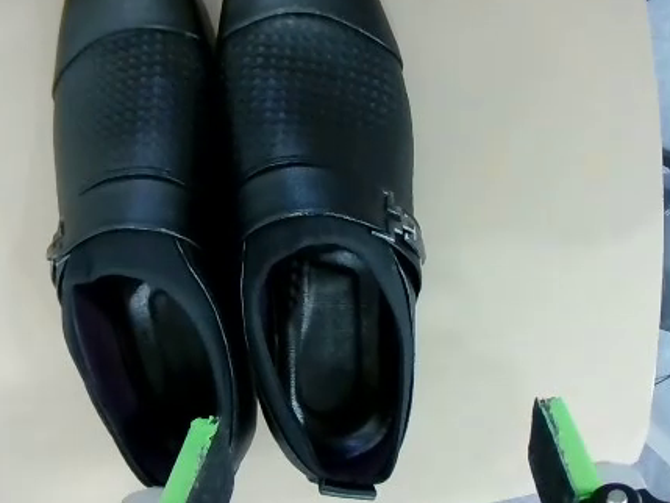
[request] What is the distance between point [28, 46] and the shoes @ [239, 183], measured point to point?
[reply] 168 millimeters
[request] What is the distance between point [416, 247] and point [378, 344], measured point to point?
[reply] 44 millimeters
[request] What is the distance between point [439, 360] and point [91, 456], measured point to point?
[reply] 222 millimeters
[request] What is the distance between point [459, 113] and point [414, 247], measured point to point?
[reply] 100 millimeters
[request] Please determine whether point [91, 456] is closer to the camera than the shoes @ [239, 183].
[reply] no
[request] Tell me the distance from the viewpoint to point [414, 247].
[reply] 225 millimeters
